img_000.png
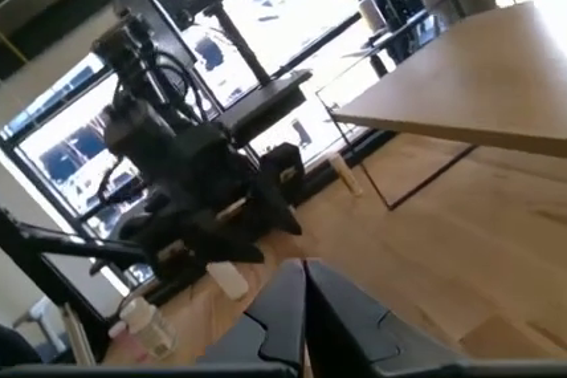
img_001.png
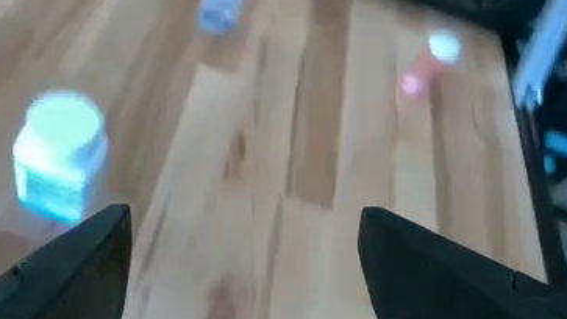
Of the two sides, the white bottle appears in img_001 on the left.
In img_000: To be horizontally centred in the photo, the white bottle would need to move right.
